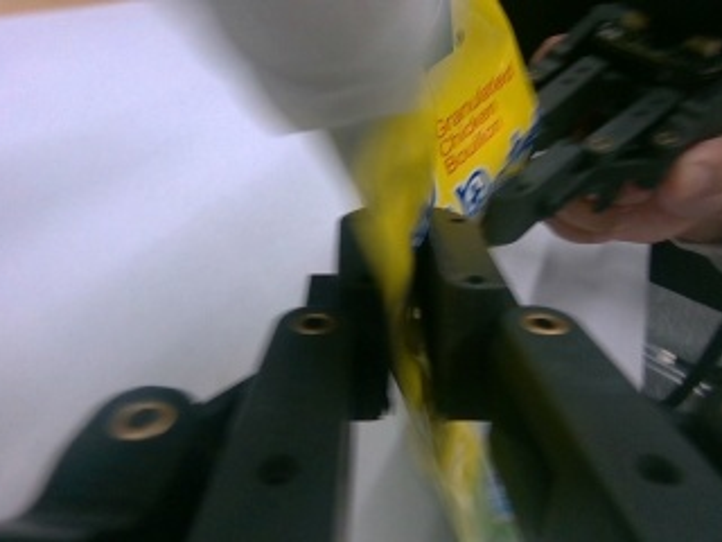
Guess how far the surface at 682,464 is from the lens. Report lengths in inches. Approx. 2.0 inches.
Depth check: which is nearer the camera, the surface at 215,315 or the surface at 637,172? The surface at 637,172.
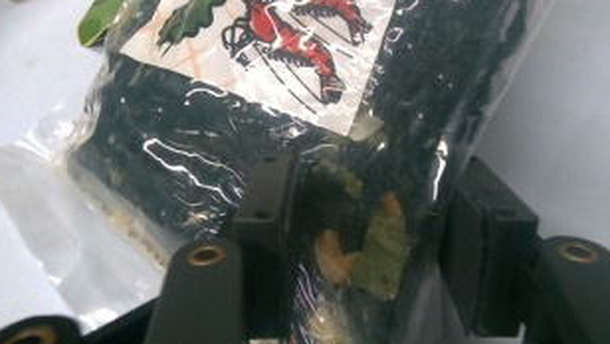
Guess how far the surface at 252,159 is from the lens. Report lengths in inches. Approx. 4.0 inches.
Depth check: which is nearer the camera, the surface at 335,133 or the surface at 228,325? The surface at 228,325.
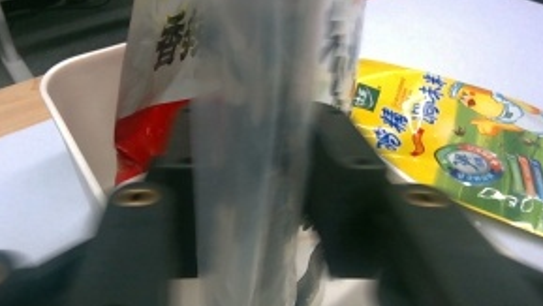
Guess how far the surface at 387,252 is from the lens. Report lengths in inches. Approx. 3.2 inches.
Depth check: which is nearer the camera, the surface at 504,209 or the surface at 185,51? The surface at 185,51.
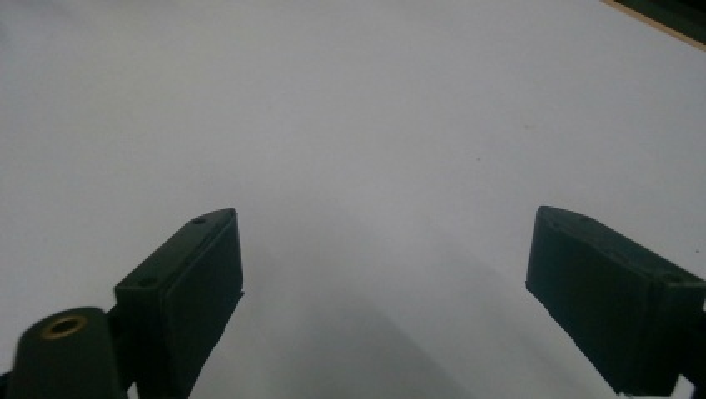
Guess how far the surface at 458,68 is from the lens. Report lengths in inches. Approx. 9.3 inches.
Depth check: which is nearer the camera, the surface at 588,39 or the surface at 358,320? The surface at 358,320.
